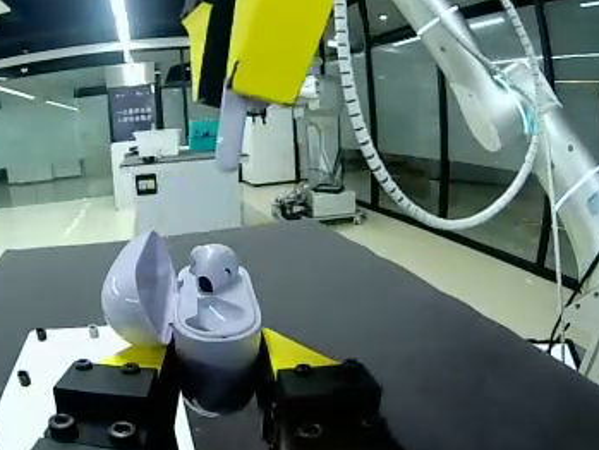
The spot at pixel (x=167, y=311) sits 4 in from the camera.
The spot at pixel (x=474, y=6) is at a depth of 89 in.
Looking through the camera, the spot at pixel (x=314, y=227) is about 29 in away.
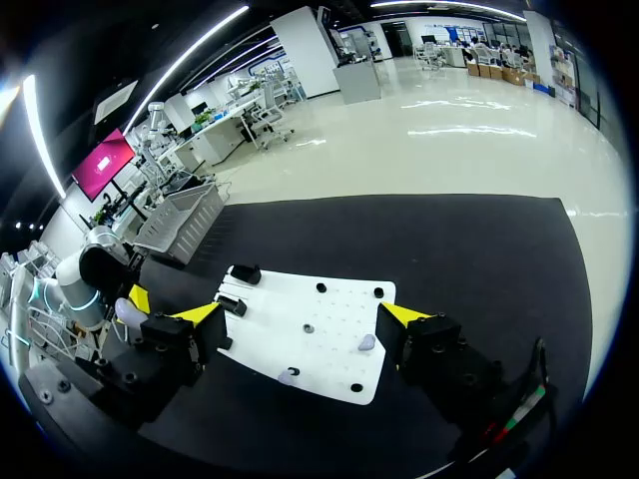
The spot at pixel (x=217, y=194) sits 22 in from the camera.
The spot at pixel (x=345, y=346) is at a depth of 9 in.
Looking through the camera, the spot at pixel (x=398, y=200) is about 14 in away.
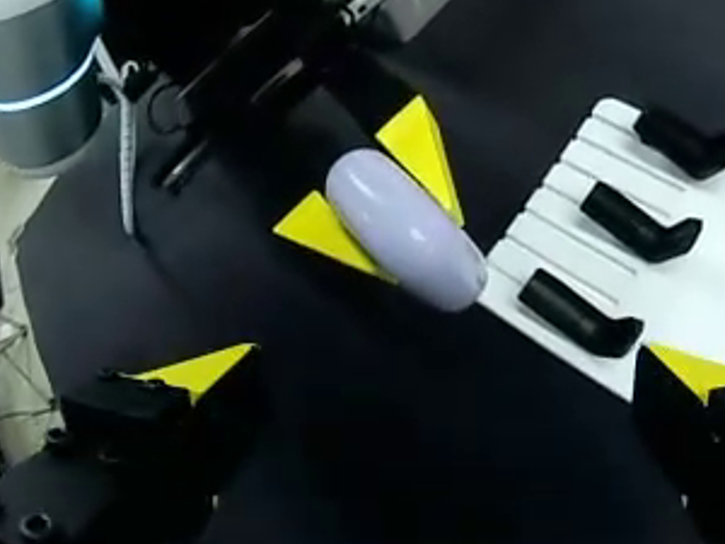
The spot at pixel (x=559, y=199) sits 11 in from the camera.
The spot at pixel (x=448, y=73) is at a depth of 14 in.
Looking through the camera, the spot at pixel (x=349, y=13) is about 7 in away.
